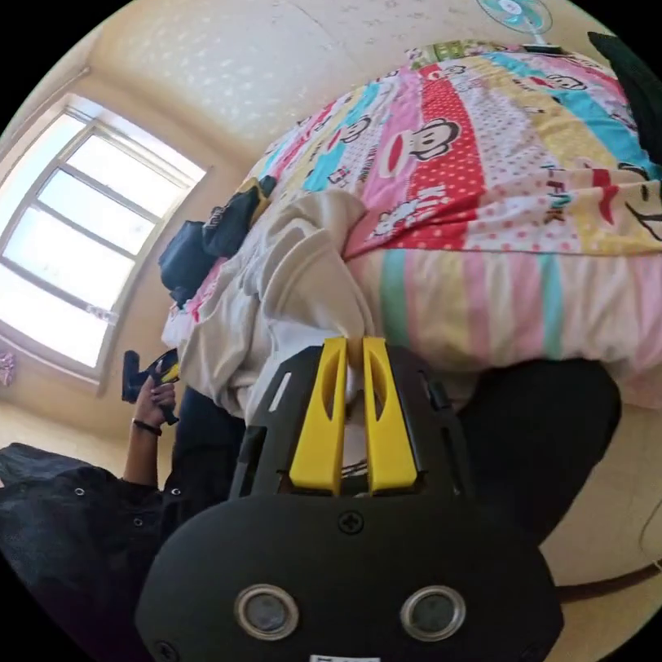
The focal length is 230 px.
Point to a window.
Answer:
[65, 257]

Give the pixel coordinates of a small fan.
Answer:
[509,4]

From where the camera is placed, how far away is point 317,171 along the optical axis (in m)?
0.56

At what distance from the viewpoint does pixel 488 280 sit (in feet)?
0.54

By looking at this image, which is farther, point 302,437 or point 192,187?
point 192,187

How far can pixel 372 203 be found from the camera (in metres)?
0.33

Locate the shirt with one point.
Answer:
(285,289)

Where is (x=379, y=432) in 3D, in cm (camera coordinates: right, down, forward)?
(1.5, 3.3, 6.8)

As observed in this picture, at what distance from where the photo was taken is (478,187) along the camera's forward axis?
0.20 metres

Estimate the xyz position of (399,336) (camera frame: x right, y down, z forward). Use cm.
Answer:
(6.8, 0.5, 21.9)

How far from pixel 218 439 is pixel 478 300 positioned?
1.624 feet

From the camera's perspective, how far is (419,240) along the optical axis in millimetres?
218

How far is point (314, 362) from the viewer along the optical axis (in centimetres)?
9.9

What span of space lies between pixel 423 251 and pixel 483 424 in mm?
175

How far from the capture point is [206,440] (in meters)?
0.40

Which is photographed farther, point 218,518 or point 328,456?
point 328,456

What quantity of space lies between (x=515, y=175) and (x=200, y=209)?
76.75 inches

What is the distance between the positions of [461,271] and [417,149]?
1.053ft

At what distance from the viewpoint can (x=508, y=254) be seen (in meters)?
0.15

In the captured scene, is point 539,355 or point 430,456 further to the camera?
point 539,355
